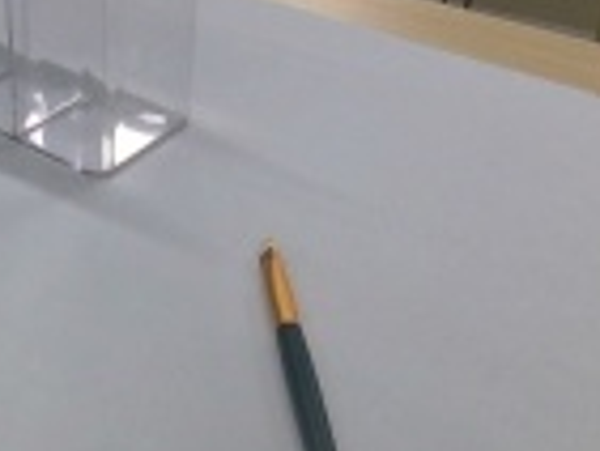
From the viewpoint of this photo, the spot at x=551, y=308 is 0.298 m away.
The distance between the lens and the spot at x=202, y=48 is 0.417 m.
In camera coordinates, the spot at x=282, y=316 has a depth of 0.270 m.
In this image, the depth of the spot at x=321, y=257 is roughly 0.304 m.
